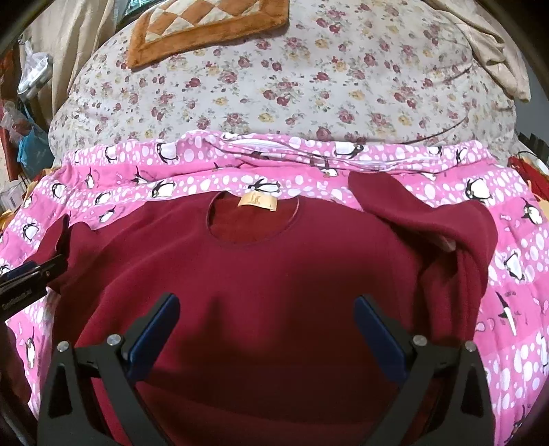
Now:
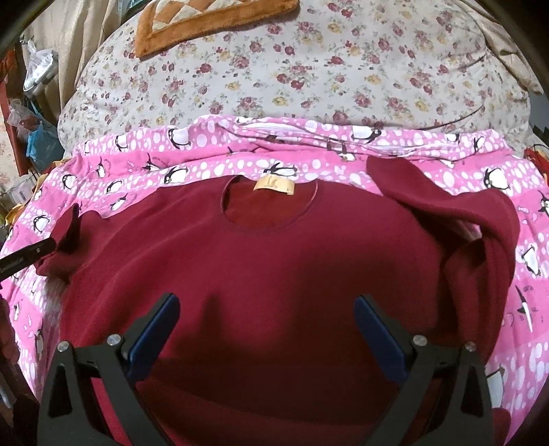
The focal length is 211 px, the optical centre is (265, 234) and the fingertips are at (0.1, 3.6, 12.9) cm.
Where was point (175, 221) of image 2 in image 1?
[163, 235]
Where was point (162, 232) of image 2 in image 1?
[150, 246]
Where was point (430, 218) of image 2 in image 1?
[408, 231]
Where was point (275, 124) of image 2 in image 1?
[260, 140]
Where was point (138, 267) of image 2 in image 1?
[129, 279]
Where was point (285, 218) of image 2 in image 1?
[268, 233]
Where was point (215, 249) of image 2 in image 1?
[201, 263]
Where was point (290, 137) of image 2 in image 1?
[274, 153]
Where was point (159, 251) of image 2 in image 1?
[148, 265]
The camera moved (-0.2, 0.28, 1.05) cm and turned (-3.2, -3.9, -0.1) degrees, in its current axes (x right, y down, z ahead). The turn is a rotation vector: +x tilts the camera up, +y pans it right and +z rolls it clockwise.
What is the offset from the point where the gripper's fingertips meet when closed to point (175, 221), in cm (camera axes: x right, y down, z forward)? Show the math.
Match in image 1: (163, 235)
Lens distortion: small
Corrected for the turn = (163, 235) rotated by (3.2, 3.9, 0.1) degrees = (180, 223)
Parallax in x = 180 − 175 = 5 px, too small to triangulate
Depth by eye ≈ 21.0 cm
Right of the camera ≈ -9.6 cm
Down from the camera ≈ -1.4 cm
From the fingertips = (right, down, depth) − fingertips = (-9.6, -1.4, 21.0) − (0.1, 3.6, 12.9) = (-9.7, -5.0, 8.1) cm
Is that point where the fingertips would close? no
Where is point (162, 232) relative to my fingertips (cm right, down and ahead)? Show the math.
Match in image 1: (150, 246)
Lens distortion: too large to triangulate
Depth by eye ≈ 19.8 cm
Right of the camera ≈ -10.6 cm
Down from the camera ≈ -0.2 cm
From the fingertips = (right, down, depth) − fingertips = (-10.6, -0.2, 19.8) − (0.1, 3.6, 12.9) = (-10.7, -3.8, 6.9) cm
Is that point where the fingertips would close? no
